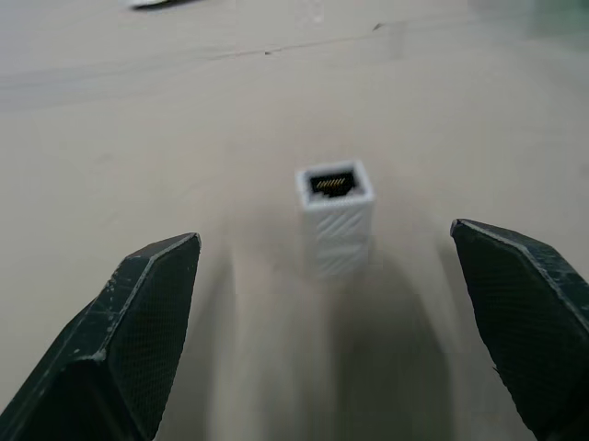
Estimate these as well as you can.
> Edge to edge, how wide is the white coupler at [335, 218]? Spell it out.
two centimetres
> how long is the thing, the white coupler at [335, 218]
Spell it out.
three centimetres
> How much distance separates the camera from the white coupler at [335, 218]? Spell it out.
ten centimetres
